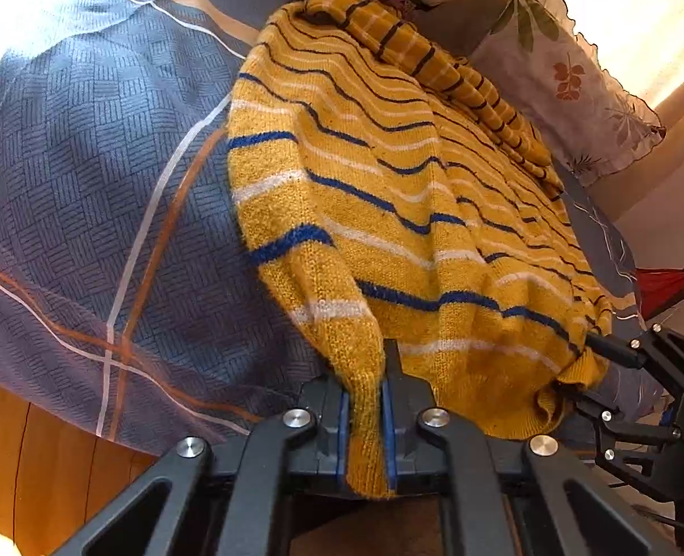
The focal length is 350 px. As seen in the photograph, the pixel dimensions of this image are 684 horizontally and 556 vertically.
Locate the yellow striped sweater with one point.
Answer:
(396,217)

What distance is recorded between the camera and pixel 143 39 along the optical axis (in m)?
0.123

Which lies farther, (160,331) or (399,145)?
(399,145)

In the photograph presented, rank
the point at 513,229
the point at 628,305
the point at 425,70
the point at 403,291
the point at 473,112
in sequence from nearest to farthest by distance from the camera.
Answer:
the point at 403,291 < the point at 513,229 < the point at 425,70 < the point at 473,112 < the point at 628,305

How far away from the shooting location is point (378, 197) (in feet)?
0.482

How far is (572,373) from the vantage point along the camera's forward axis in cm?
18.1

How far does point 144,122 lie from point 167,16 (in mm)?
103

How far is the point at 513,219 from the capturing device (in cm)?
22.5

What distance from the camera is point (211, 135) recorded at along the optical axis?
0.118m

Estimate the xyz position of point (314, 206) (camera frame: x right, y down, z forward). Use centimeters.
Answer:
(-0.9, -2.3, 11.0)

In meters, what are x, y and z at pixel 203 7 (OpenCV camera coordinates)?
(-0.094, -0.170, 0.159)

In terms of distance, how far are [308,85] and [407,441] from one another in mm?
162

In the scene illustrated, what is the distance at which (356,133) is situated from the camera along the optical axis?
0.544 ft

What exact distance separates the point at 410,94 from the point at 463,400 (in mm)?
210

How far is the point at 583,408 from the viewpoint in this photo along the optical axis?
18.0 centimetres

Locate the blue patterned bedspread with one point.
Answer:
(57, 149)

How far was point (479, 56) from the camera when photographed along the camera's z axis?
0.474 meters

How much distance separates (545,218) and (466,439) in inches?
12.54

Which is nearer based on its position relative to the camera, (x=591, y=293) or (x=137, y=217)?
(x=137, y=217)
